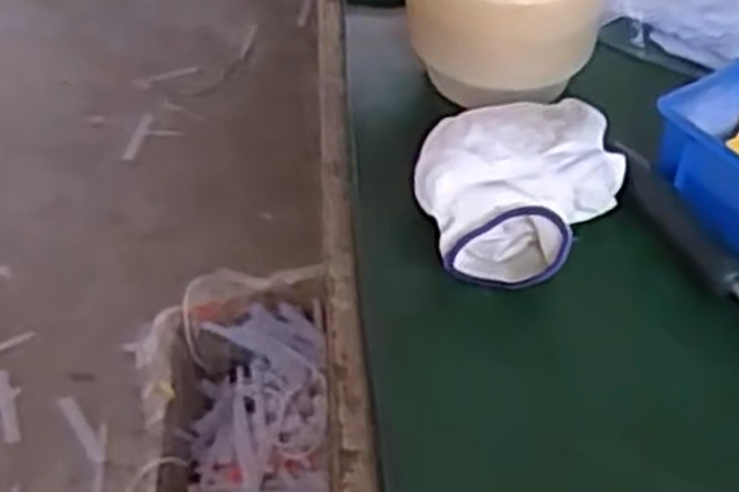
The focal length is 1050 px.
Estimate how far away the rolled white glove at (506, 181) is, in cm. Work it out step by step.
Endpoints: (413, 187), (622, 187)
Actual size: about 10.2 cm
Size in pixels = 622 - 413 = 209 px
Distance = focal length * actual size / size in pixels = 1050 * 10.2 / 209 = 51.2 cm
